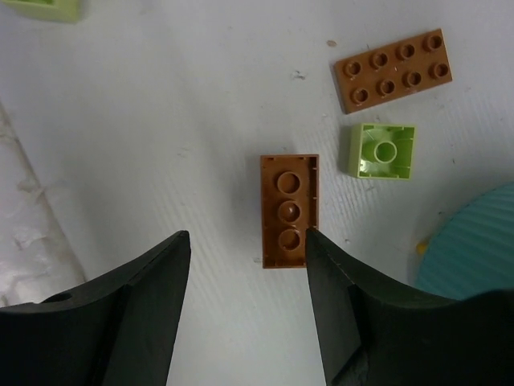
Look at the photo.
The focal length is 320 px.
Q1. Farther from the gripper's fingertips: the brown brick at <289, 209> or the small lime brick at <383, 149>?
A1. small lime brick

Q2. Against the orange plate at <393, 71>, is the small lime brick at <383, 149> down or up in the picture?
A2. down

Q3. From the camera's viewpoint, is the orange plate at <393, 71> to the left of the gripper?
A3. No

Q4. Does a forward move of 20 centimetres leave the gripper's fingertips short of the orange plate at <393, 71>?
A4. No

